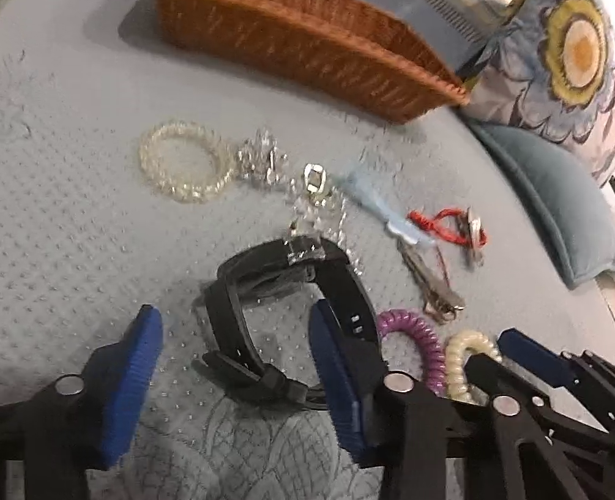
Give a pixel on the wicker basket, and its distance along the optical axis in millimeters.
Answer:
[287,29], 221 millimeters

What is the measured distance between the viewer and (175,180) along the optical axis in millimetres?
169

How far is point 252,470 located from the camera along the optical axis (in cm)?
11.5

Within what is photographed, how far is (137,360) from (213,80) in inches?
8.27

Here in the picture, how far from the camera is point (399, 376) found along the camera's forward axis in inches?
3.32

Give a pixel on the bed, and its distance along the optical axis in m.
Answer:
(6, 243), 0.111 m

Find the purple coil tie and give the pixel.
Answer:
[420, 336]

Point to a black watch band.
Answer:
[281, 304]

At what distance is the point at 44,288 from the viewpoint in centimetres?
11.1

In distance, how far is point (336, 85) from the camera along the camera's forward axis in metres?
0.286

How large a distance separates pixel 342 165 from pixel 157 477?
20.4 cm

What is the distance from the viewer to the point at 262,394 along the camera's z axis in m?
0.120

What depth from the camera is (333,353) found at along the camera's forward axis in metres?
0.096

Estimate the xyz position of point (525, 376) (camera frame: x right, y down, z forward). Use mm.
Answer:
(153, 87, 218)

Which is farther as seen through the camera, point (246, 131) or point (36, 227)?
point (246, 131)

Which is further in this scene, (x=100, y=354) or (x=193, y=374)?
(x=193, y=374)

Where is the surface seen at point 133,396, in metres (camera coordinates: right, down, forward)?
(-0.040, 0.036, 0.078)

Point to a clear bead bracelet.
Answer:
(186, 169)

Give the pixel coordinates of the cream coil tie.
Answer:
[468, 350]

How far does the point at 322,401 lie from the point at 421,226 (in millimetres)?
150

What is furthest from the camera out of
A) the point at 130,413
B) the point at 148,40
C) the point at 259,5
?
the point at 148,40

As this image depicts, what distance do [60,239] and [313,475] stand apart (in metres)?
0.134

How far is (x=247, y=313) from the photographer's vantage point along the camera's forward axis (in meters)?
0.149
